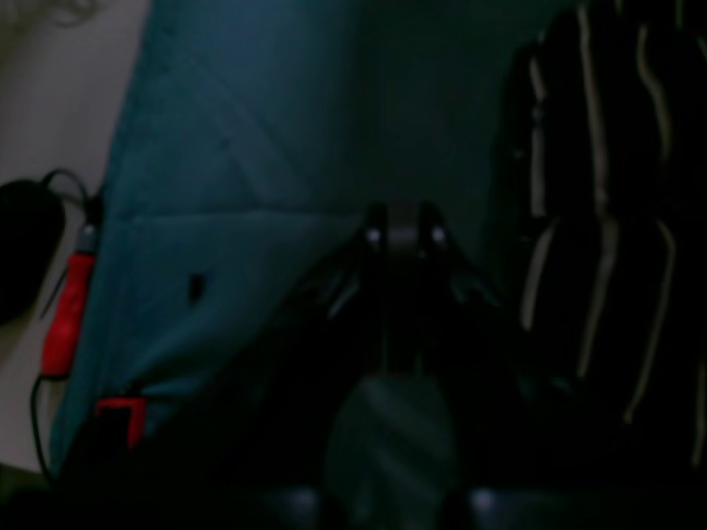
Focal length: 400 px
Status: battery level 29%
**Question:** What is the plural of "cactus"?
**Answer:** Cacti or cactuses

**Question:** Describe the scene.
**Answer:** The photo is dim, with a teal fabric-like surface across the middle and dark cloth with pale stripes on the right. On the left, a rounded black object and a red item with a thin black cord lie by the teal edge. The dark shape of the gripper reaches in from the bottom.

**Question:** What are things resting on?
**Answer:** Much of the view is a teal, fabric-like surface with a pale surface beside it on the left.

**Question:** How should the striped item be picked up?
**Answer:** It looks like soft cloth, so pinch a fold of it gently and lift slowly to avoid snagging.

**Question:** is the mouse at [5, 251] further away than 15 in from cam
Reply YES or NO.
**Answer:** NO

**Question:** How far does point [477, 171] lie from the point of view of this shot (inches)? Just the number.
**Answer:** 8.8

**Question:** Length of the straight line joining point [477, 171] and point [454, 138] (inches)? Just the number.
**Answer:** 1.0

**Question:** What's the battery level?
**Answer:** The battery level is 29%.

